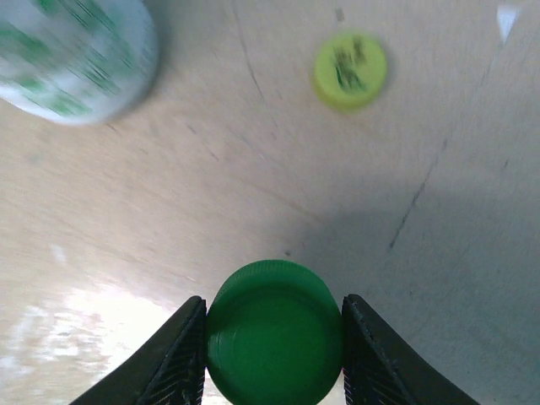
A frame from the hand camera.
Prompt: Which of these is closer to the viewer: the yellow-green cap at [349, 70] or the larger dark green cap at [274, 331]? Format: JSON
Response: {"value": "larger dark green cap"}

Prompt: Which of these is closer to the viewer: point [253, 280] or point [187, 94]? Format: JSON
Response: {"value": "point [253, 280]"}

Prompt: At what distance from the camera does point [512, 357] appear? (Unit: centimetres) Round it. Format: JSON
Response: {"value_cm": 13}

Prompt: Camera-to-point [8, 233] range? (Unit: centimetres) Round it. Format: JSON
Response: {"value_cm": 15}

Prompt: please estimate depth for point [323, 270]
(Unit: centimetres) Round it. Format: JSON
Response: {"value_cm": 14}

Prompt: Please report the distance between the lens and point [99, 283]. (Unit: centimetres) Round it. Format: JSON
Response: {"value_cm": 15}

